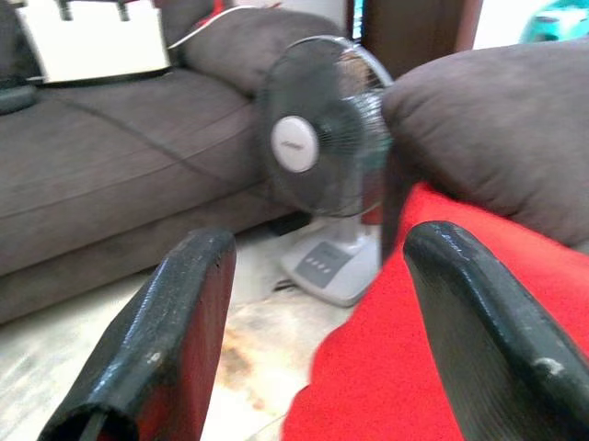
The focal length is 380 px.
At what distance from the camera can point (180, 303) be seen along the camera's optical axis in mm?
64

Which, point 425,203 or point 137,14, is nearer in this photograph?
point 425,203

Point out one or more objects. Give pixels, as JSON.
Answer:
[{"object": "red cloth", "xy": [405, 368]}]

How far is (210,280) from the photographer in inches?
2.93

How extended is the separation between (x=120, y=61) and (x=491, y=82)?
2.821 ft

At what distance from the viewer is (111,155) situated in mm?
712

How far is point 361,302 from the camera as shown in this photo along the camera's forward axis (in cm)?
43.5

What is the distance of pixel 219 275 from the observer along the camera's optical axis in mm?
84

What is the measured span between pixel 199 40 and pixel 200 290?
1.11 m

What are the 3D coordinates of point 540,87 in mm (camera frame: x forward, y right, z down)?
(400, 265, -144)

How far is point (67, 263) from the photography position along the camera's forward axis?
0.78 metres

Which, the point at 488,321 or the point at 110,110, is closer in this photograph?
the point at 488,321

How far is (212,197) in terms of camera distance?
0.85 metres

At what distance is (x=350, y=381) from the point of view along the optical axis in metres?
0.41

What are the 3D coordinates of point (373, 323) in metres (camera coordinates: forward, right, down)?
(0.412, 0.085, 0.116)

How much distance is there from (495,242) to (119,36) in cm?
96.9

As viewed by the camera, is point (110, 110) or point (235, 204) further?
point (235, 204)

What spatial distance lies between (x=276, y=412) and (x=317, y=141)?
19.78 inches
